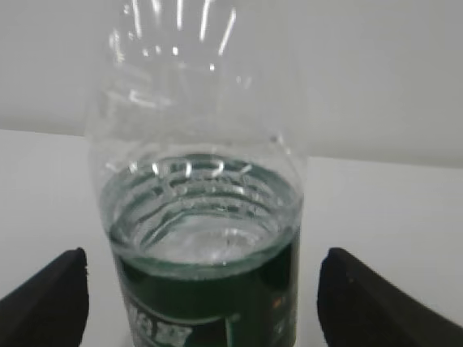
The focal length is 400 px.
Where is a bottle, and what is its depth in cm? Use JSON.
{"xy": [195, 130], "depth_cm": 33.6}
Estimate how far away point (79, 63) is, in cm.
33.4
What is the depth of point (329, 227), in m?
0.24
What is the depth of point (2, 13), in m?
0.32
